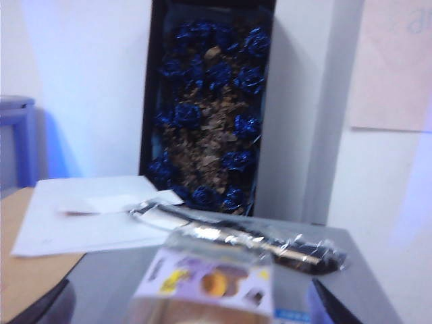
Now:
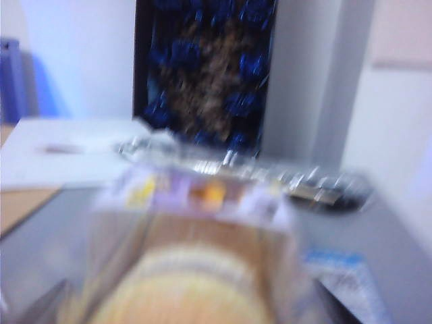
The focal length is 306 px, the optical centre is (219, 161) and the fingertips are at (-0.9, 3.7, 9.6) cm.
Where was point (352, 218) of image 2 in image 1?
[333, 277]
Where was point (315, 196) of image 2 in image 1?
[301, 257]
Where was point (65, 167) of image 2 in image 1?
[84, 232]
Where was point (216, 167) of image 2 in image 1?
[218, 234]
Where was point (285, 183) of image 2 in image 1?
[276, 246]
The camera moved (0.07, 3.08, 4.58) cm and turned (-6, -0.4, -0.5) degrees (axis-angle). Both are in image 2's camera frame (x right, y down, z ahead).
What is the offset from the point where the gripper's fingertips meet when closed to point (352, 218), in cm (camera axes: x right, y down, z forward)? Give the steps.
Same point in image 1: (333, 277)
Lens distortion: small
Corrected for the turn = (333, 277) rotated by (6, 0.4, 0.5) degrees = (331, 243)
Disparity in y = 243 - 218 = 25 px
Pixels from centre = 243 - 161 = 82 px
Depth = (focal length × move down - pixels from centre × move ahead) / disparity = (306 × 3.08 - 82 × 4.58) / 25 = (942.48 - 375.56) / 25 = 566.92 / 25 = 22.7 cm
Right of the camera = (x - centre x) × depth / focal length = (352 - 219) × 22.7 / 306 = 9.9 cm
Down from the camera = (y - centre y) × depth / focal length = (218 - 161) × 22.7 / 306 = 4.2 cm
From the fingertips = (right, down, depth) - fingertips = (9.9, 4.2, 22.7) - (-0.9, 3.7, 9.6) = (10.8, 0.5, 13.1) cm
Between the fingers? no
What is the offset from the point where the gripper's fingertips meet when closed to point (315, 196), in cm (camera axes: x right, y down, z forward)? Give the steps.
Same point in image 1: (301, 257)
Lens distortion: small
Corrected for the turn = (301, 257) rotated by (6, 0.4, 0.5) degrees = (300, 224)
Disparity in y = 224 - 196 = 28 px
Pixels from centre = 224 - 161 = 63 px
Depth = (focal length × move down - pixels from centre × move ahead) / disparity = (306 × 3.08 - 63 × 4.58) / 28 = (942.48 - 288.54) / 28 = 653.94 / 28 = 23.4 cm
Right of the camera = (x - centre x) × depth / focal length = (315 - 219) × 23.4 / 306 = 7.3 cm
Down from the camera = (y - centre y) × depth / focal length = (196 - 161) × 23.4 / 306 = 2.7 cm
From the fingertips = (right, down, depth) - fingertips = (7.3, 2.7, 23.4) - (-0.9, 3.7, 9.6) = (8.2, -1.0, 13.8) cm
Between the fingers? no
